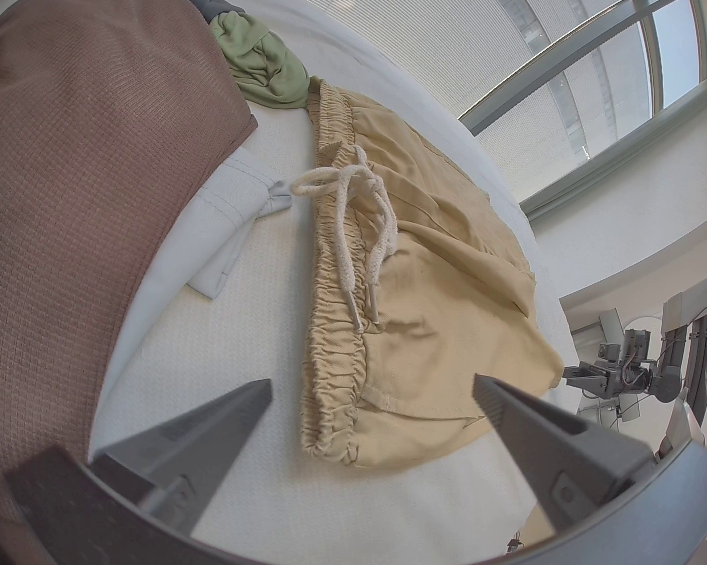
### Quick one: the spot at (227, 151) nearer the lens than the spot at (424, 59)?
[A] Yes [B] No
A

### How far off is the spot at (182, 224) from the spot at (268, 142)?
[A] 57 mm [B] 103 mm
B

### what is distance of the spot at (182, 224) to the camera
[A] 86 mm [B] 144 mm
A

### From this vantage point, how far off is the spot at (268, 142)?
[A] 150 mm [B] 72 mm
A

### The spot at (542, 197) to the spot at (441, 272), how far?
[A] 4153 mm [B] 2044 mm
B

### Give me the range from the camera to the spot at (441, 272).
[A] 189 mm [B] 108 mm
A

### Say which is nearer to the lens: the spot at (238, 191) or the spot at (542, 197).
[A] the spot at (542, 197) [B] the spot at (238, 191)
B

